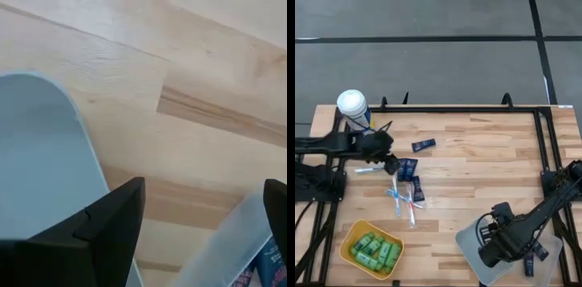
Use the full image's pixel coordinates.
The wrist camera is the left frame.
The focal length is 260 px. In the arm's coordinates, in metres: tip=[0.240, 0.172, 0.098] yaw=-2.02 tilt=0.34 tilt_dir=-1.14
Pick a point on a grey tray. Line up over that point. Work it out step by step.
Grey tray: at (5, 159)
Going straight down, the gripper lands at: (163, 153)
Error right in the image ≈ -0.120 m
Error up in the image ≈ -0.002 m
Image right, in the arm's axes = (cos(yaw), sin(yaw)) = (cos(-2.02), sin(-2.02)) = (-0.434, -0.901)
Image up, in the arm's axes = (-sin(yaw), cos(yaw)) = (0.901, -0.434)
Move = error right * image right + error up * image up = -0.120 * (-0.434, -0.901) + (-0.002) * (0.901, -0.434) = (0.050, 0.109) m
Goal = tip + move = (0.240, 0.172) + (0.050, 0.109) = (0.290, 0.281) m
Length of the move = sqrt(0.050^2 + 0.109^2) = 0.120 m
Lined up to begin with (within 0.02 m)? 0.120 >= 0.02, so no
